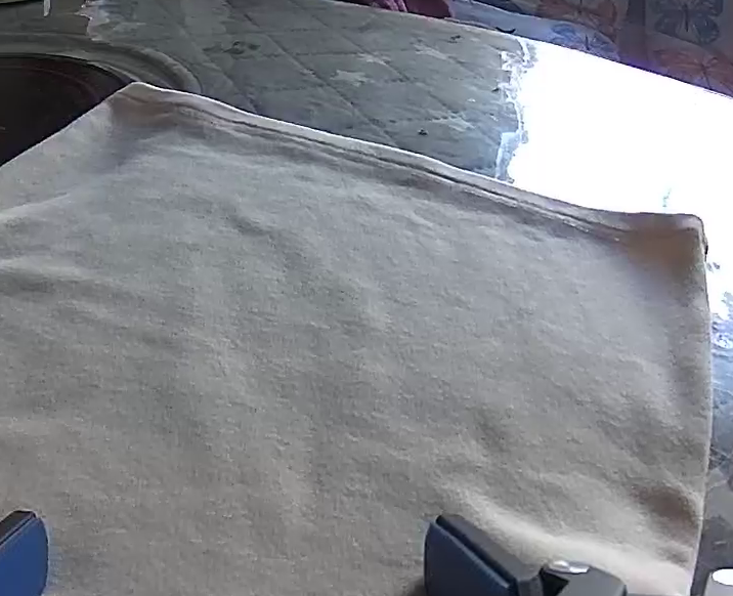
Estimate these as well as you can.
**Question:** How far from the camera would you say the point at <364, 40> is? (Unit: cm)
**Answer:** approx. 49.9 centimeters

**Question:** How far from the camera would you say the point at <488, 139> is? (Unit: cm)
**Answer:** approx. 37.8 centimeters

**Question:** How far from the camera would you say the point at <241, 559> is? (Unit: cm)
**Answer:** approx. 15.7 centimeters

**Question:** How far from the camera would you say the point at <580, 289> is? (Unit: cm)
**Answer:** approx. 26.1 centimeters

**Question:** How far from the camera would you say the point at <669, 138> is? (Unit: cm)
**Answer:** approx. 42.4 centimeters

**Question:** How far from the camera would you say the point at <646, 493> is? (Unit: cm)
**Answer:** approx. 18.6 centimeters

